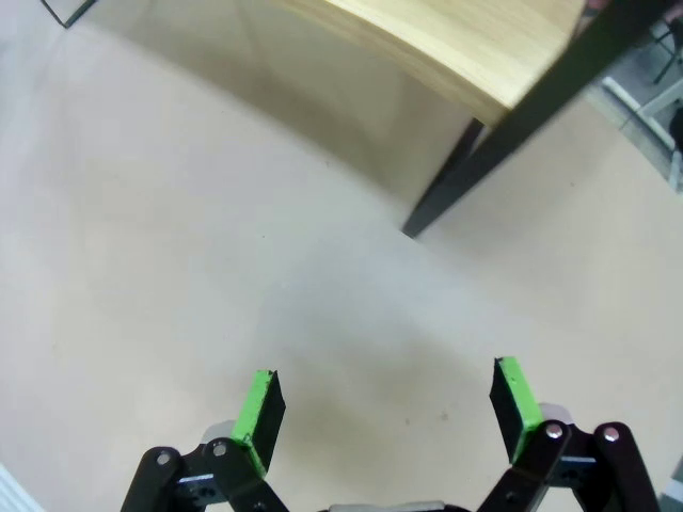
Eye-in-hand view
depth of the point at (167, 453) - 9 cm.
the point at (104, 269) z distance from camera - 25 cm.
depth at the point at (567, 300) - 26 cm.
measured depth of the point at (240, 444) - 10 cm.
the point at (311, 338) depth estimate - 25 cm.
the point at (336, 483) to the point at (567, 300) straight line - 22 cm.
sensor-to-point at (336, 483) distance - 24 cm.
